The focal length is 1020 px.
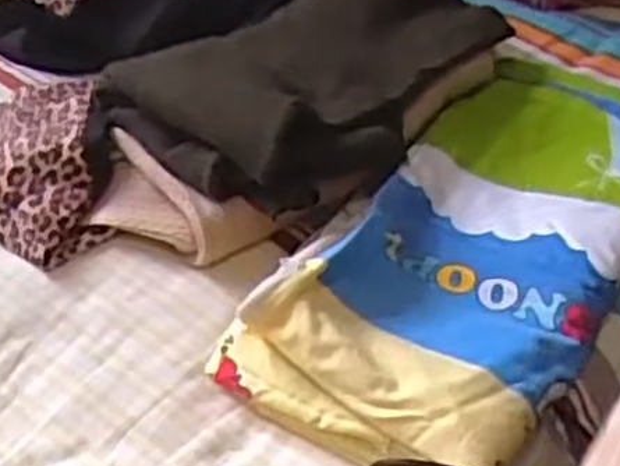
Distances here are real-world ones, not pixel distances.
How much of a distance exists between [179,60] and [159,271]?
151 mm

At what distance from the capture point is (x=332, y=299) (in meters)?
0.63

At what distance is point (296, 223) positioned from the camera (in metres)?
0.72

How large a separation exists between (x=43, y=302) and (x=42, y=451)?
108 mm

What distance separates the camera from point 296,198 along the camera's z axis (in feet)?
2.25

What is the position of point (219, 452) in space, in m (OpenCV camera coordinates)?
(-0.055, 0.132, 0.613)

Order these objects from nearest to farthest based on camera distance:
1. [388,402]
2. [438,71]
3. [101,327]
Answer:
[388,402], [101,327], [438,71]

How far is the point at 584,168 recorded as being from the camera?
74.3 centimetres

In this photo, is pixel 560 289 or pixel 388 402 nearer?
pixel 388 402

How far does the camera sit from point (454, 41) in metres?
0.77

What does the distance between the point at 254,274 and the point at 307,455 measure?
0.495 feet

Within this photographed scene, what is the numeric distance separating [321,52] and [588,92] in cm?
20.6

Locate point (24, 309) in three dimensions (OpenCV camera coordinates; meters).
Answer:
(-0.191, 0.051, 0.672)

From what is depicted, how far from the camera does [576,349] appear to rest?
0.64 m

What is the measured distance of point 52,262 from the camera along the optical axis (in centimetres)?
68.9

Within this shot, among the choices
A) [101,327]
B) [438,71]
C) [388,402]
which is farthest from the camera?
[438,71]

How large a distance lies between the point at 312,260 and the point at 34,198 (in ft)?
0.70

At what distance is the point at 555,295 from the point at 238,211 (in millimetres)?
214

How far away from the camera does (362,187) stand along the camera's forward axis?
737 millimetres

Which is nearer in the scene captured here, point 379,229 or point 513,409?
point 513,409

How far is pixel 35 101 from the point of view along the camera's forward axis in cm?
75.6

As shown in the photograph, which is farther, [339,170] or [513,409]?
[339,170]

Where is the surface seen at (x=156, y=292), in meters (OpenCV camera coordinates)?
(-0.103, 0.040, 0.678)
